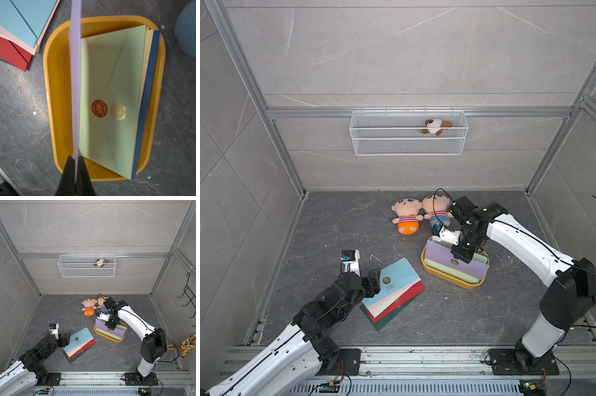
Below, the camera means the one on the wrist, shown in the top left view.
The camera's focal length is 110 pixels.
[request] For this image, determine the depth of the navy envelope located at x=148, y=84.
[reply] 6.5 inches.
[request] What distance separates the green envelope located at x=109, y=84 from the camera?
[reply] About 6.9 inches from the camera.
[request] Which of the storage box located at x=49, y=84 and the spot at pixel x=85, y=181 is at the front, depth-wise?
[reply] The spot at pixel x=85, y=181 is closer to the camera.
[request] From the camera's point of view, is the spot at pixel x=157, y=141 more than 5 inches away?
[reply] yes
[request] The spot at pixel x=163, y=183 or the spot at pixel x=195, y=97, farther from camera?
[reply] The spot at pixel x=163, y=183 is further.
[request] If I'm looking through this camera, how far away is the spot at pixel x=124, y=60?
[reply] Approximately 6.3 inches.
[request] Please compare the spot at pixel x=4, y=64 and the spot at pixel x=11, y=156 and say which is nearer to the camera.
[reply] The spot at pixel x=4, y=64 is nearer the lens.
